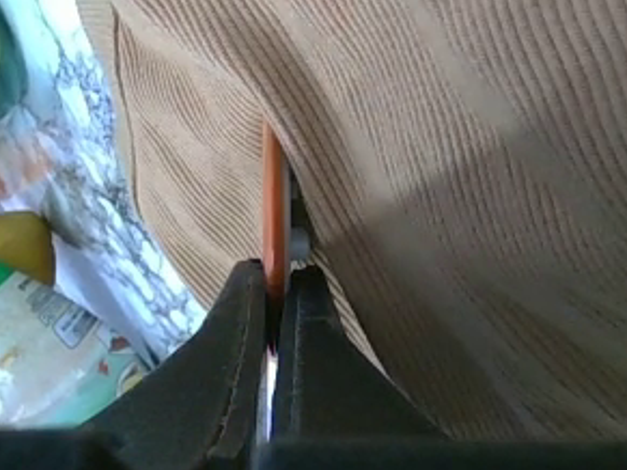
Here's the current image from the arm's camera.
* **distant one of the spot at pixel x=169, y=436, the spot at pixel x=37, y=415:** The spot at pixel x=37, y=415
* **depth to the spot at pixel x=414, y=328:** 12.9 centimeters
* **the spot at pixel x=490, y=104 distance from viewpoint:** 8.7 centimeters
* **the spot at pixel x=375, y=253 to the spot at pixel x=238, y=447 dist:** 5.6 centimeters
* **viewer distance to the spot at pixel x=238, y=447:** 7.5 centimeters
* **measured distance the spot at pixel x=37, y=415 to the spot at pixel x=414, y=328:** 32.1 centimeters
